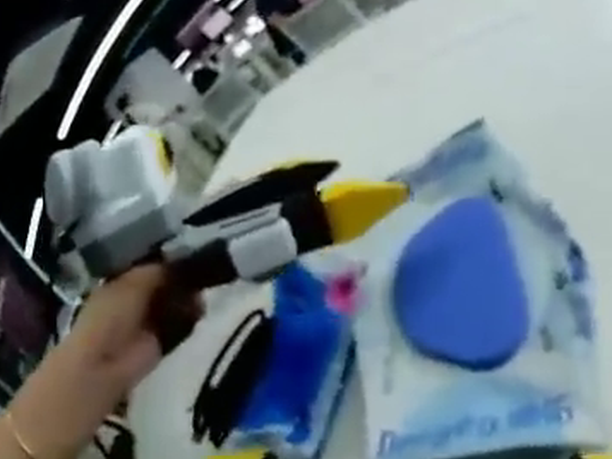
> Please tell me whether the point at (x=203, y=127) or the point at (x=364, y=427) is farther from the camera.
point at (x=203, y=127)
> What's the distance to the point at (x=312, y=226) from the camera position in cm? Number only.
16.5
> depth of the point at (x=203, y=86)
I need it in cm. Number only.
290.6
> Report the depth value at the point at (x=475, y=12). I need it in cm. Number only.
48.1
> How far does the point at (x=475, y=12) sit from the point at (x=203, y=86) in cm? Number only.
283.6
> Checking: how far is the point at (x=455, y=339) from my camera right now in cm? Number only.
15.8
